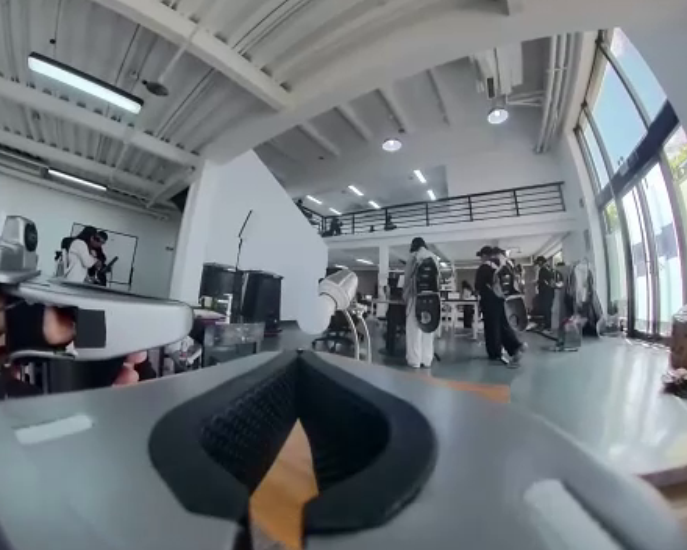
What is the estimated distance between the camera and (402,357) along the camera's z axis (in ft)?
10.67

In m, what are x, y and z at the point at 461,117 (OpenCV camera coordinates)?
(3.667, -4.439, 5.804)

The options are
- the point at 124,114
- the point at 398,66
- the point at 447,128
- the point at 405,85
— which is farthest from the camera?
the point at 447,128

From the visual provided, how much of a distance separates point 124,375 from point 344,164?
908.5 cm

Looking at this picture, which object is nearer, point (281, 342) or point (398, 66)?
point (398, 66)

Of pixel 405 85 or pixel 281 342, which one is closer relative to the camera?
pixel 281 342

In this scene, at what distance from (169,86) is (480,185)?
24.373ft

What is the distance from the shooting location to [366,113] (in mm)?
6224

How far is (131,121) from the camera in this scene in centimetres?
185.3

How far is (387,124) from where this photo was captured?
6680 mm

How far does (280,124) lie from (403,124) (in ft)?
19.74

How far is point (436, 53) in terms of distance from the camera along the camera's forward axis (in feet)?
3.79

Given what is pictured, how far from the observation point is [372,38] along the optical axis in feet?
4.10

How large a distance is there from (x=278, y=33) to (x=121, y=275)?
4678 millimetres

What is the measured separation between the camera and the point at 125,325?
92 millimetres

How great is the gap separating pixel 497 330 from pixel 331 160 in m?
7.90

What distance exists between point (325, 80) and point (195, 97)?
142.7cm

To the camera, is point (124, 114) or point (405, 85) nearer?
point (124, 114)

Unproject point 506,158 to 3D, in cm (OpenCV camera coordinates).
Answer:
(477.4, -307.9, 568.0)

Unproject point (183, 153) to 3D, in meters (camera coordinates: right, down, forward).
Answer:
(-2.305, -1.720, 2.635)

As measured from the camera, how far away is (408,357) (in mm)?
2898

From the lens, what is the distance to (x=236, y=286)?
326.5 cm

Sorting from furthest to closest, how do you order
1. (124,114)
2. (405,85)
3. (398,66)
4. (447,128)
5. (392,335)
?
(447,128) > (405,85) > (392,335) > (124,114) > (398,66)
